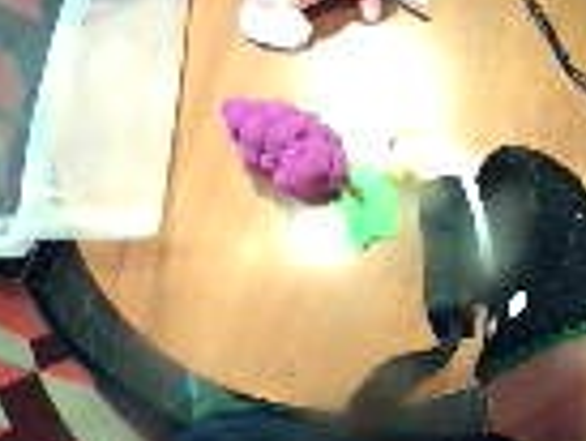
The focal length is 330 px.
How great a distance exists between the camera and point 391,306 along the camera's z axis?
0.285 m

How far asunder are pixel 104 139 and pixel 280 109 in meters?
0.153

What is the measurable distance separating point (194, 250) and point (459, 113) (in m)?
0.294

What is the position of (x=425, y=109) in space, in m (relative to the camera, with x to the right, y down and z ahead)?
(0.123, -0.103, 0.292)

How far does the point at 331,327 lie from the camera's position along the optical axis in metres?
0.297

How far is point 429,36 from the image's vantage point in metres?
0.296

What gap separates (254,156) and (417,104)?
158mm

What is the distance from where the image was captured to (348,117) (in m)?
0.311

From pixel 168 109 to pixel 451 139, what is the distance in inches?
11.36

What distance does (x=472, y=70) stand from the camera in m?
0.283

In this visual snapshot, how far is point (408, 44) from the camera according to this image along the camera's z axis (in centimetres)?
30.1

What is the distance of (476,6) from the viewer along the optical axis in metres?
0.286

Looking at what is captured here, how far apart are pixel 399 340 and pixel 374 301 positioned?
4.2 cm

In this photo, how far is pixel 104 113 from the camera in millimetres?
252

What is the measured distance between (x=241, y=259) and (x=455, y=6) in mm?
342

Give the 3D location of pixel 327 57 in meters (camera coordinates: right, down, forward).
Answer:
(0.037, -0.166, 0.321)

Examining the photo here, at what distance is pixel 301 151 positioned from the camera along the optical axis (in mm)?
253

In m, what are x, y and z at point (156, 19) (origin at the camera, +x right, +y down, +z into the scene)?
(-0.139, -0.218, 0.303)
